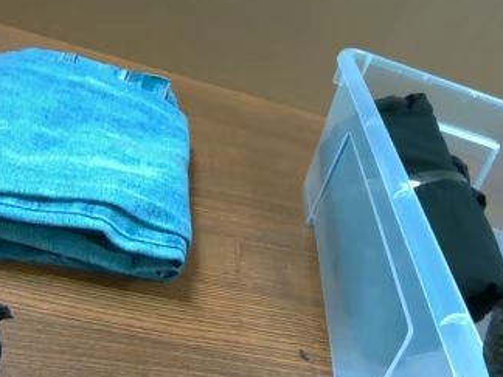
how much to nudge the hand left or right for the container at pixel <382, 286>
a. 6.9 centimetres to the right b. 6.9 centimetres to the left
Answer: a.
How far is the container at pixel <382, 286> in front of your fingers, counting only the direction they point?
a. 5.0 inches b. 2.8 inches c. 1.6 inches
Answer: a.
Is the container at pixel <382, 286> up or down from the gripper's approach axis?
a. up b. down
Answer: b.
